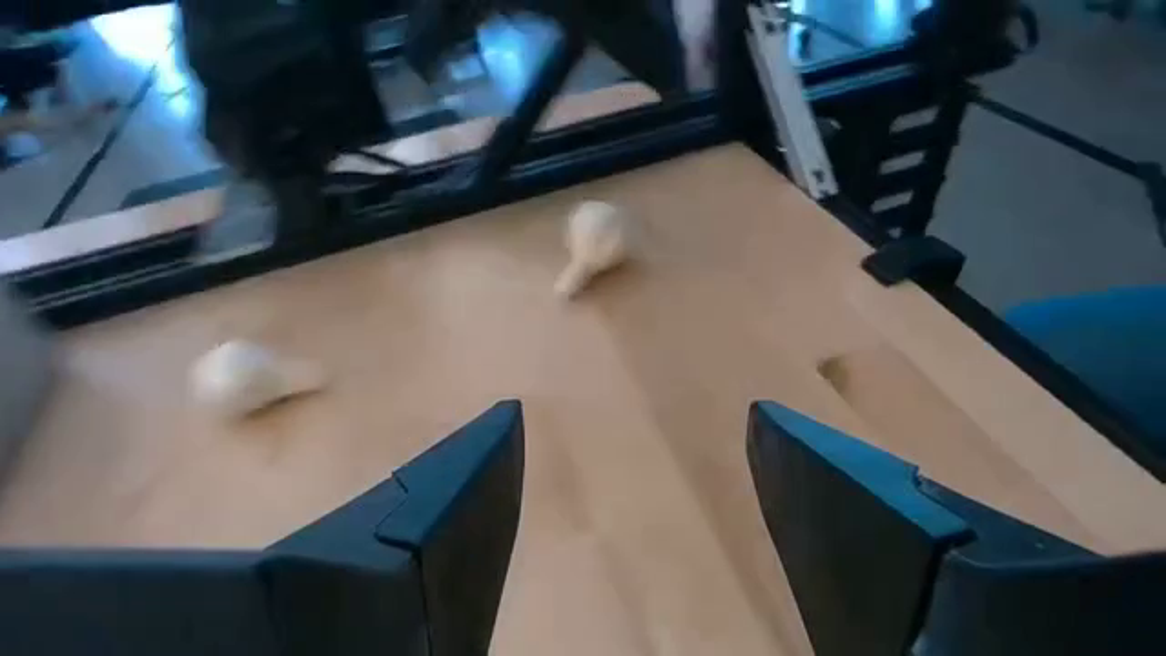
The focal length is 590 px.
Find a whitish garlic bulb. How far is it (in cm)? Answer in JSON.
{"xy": [596, 221], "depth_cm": 37.5}
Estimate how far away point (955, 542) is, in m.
0.059
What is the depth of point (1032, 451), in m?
0.265
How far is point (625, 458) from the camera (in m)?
0.289
